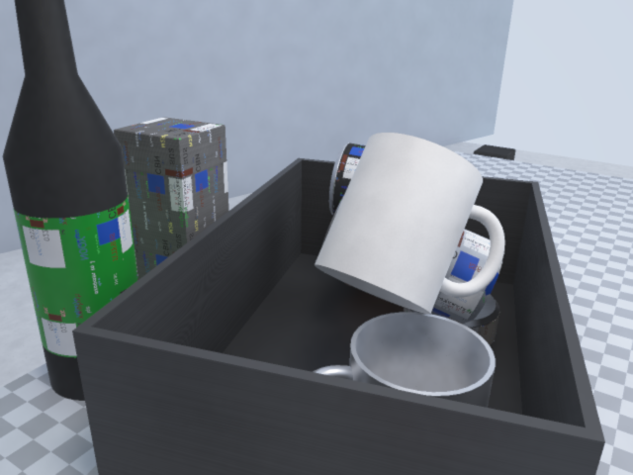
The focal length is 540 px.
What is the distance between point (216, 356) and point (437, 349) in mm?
178

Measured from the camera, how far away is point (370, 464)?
0.868ft

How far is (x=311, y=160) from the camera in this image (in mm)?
615

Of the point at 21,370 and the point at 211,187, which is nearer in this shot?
the point at 211,187

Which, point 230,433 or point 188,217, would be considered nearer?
point 230,433

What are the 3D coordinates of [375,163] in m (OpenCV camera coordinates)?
(0.039, -0.048, 0.356)

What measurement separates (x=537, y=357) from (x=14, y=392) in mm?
394

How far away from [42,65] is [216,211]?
19.3 centimetres

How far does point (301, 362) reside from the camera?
1.514 ft

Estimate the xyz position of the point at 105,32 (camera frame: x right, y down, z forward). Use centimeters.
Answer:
(-97.2, -94.5, 250.3)

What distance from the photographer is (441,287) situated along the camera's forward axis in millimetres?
377

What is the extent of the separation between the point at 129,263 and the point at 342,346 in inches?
7.76

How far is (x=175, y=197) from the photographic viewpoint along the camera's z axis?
0.452 metres

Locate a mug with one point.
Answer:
[407,223]

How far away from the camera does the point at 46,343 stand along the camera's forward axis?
405 millimetres

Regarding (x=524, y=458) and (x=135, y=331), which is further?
(x=135, y=331)

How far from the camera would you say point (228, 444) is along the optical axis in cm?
28.8

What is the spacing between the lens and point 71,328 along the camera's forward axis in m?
0.391
